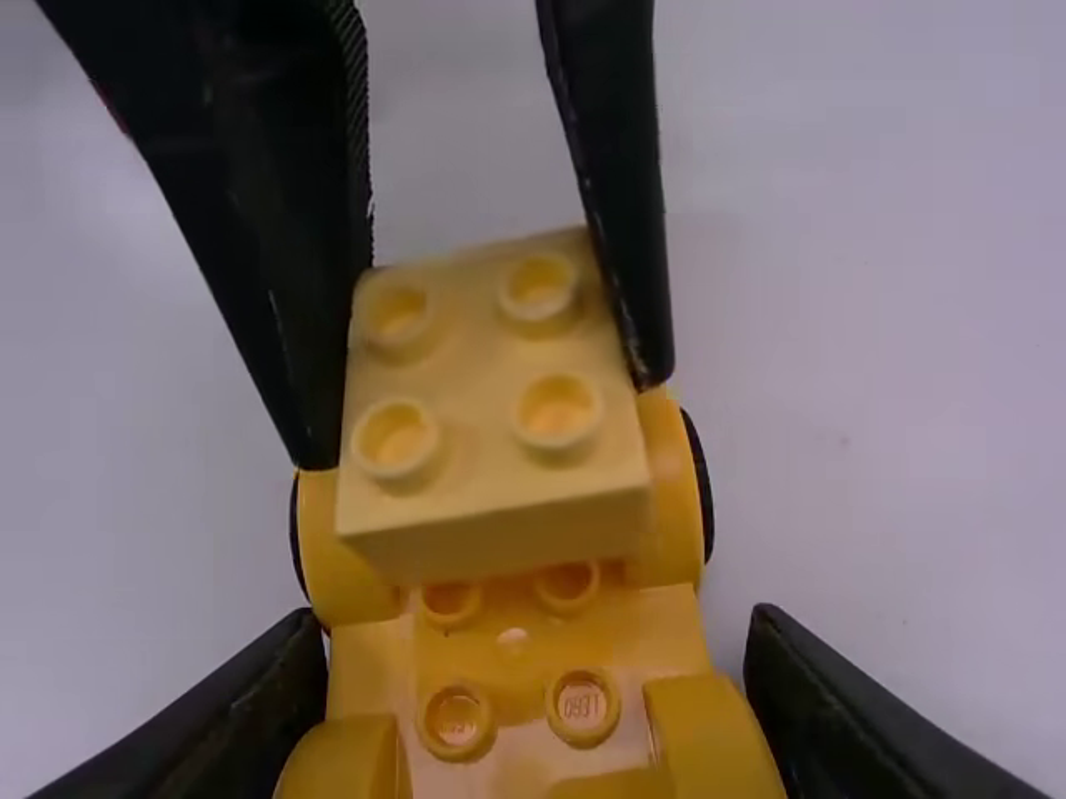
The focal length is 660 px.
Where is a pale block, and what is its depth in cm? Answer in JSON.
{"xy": [485, 375], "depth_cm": 7.7}
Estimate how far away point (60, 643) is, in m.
0.114
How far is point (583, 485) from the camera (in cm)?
6.8
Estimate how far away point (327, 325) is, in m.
0.075
